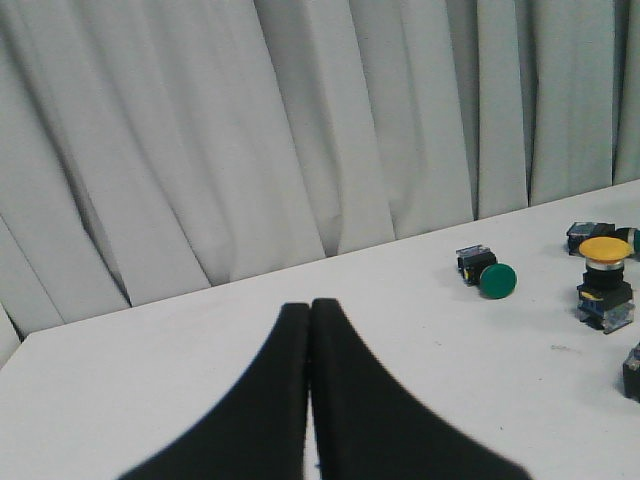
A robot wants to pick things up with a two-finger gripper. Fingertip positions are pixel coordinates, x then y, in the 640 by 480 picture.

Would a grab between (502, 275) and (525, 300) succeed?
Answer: Yes

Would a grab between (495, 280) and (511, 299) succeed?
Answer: Yes

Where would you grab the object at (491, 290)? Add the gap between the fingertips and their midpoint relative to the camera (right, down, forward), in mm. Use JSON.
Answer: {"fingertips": [[464, 299], [532, 281]], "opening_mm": 76, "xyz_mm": [188, 76, 520]}

